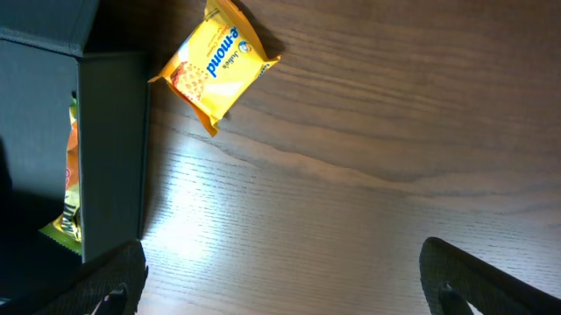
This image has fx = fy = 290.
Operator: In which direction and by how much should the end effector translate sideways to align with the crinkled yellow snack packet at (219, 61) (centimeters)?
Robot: left by 3.9 cm
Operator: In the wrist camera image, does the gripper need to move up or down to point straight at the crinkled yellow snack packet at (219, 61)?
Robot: up
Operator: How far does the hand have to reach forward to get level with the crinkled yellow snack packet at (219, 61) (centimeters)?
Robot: 12.5 cm
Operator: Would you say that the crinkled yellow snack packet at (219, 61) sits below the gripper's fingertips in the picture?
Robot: no
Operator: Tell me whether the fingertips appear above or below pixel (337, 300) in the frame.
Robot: above
